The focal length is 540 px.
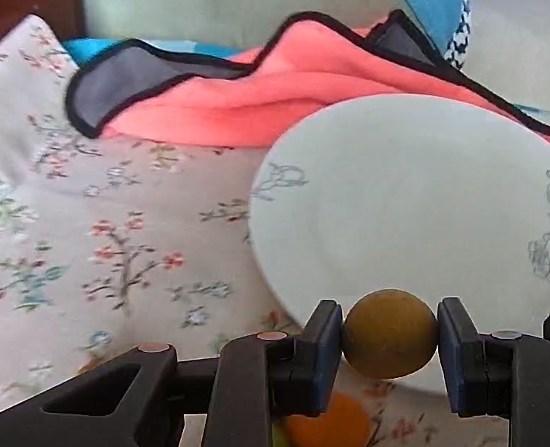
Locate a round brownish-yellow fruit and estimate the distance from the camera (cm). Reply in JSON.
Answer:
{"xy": [390, 332], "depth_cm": 13.7}

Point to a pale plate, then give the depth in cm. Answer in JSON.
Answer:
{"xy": [430, 203], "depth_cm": 29.3}

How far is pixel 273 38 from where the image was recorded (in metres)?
0.358

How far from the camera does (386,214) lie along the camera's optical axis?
28.7cm

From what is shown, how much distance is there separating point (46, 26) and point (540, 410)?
1.279ft

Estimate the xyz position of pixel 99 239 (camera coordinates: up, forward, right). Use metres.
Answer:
(-0.009, 0.275, -0.093)

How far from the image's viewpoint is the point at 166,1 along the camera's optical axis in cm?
41.6

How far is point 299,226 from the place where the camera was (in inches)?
10.72

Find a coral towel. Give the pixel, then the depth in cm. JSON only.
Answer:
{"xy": [277, 94], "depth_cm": 32.7}

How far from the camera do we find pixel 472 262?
0.267 meters

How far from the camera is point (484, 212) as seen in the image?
290 millimetres

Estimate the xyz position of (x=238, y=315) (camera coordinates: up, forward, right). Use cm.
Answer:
(-4.2, 24.8, -1.7)

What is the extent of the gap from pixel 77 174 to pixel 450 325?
25.5 cm

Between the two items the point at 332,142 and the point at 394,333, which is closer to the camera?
the point at 394,333

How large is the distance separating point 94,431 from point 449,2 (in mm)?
381

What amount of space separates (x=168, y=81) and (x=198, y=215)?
8.0 centimetres

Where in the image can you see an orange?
(332, 425)

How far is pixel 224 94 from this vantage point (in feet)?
1.038

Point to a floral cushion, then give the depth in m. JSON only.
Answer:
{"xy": [30, 247], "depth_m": 0.271}

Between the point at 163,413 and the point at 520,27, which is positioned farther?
the point at 520,27

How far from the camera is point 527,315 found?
0.799 ft

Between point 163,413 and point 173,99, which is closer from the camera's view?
point 163,413
